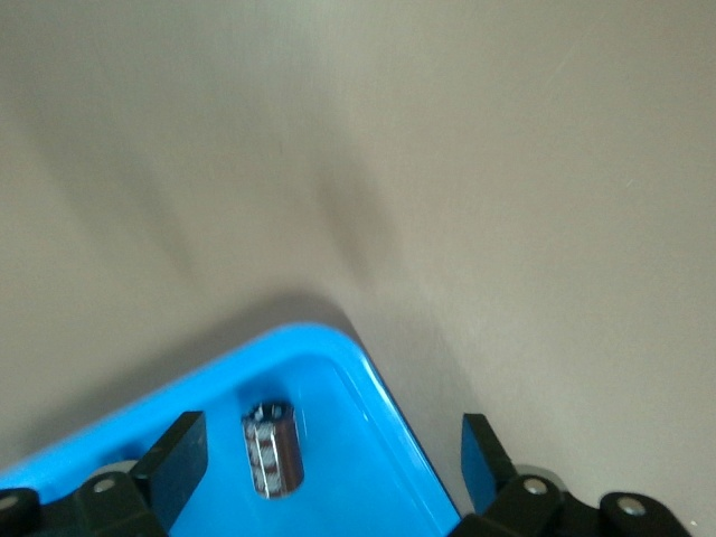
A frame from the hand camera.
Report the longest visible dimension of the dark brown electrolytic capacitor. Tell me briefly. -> Looks like 5.2cm.
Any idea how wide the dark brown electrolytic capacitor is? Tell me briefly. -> It's about 2.7cm across.
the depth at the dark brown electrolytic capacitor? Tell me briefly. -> It's about 23.1cm away.
